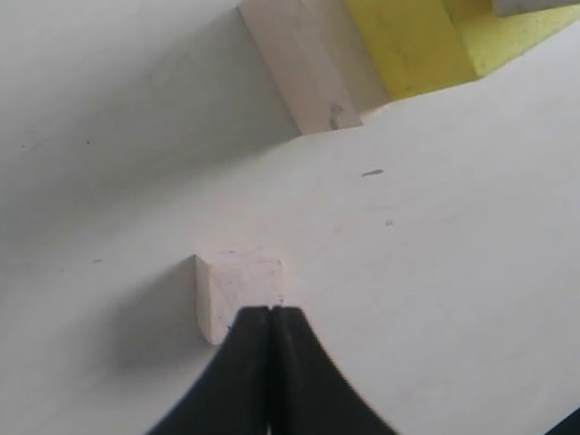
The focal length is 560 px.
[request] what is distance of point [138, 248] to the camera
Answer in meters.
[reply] 0.295m
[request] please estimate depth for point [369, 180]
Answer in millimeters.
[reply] 334mm
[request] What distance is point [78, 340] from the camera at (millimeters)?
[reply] 289mm
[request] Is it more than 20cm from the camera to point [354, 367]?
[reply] yes
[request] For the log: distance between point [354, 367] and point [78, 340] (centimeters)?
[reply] 15.8cm
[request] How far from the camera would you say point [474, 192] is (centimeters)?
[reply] 35.7cm
